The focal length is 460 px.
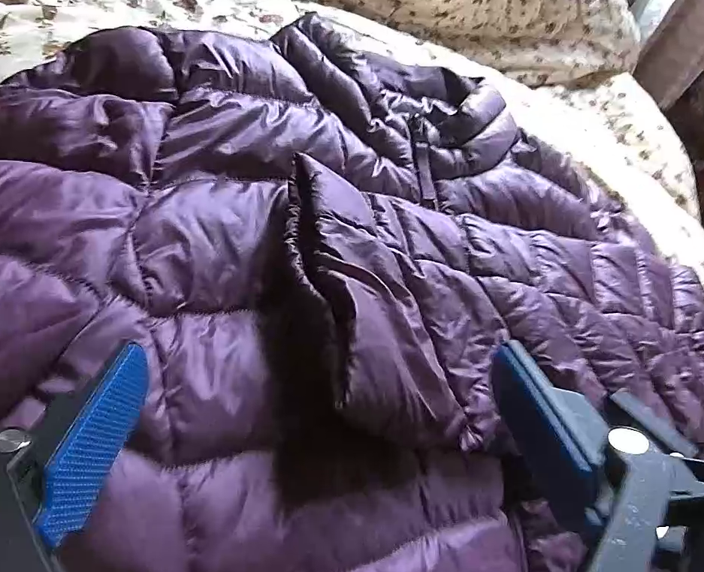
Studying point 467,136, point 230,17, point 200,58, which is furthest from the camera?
point 230,17

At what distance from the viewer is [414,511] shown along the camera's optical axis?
15.3cm

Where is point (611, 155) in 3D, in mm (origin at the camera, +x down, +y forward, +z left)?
(-196, 645, -423)

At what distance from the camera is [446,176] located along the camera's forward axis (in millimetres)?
281

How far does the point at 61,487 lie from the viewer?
65 mm

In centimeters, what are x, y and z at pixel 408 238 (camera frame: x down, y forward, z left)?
(-2.2, 21.3, -2.6)

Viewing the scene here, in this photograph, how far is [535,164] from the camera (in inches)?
12.49

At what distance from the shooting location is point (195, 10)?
0.395 meters

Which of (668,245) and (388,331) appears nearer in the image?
(388,331)

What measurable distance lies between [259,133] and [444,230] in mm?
101

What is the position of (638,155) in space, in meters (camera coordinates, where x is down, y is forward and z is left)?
(-0.247, 0.806, -0.602)

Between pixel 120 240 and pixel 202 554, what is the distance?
0.361 feet

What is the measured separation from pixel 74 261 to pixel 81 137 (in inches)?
2.44

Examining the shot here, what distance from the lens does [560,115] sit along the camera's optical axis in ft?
2.125

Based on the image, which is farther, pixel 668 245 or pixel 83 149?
pixel 668 245

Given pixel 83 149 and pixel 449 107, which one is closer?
pixel 83 149

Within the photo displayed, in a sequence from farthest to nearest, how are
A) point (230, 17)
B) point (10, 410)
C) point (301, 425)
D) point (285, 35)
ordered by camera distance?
point (230, 17), point (285, 35), point (301, 425), point (10, 410)

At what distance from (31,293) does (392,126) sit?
0.734 feet

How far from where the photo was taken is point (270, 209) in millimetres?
197

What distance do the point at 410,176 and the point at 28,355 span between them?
217 millimetres

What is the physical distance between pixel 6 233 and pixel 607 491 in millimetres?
181

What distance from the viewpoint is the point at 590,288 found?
0.811 feet

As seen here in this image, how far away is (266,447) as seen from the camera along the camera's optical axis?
145mm
